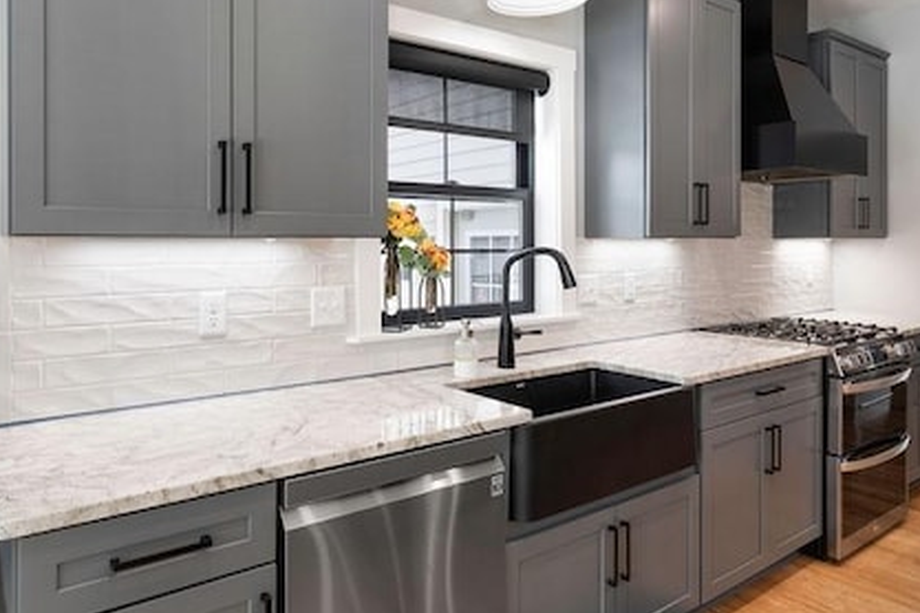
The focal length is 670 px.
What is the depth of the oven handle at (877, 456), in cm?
316.2
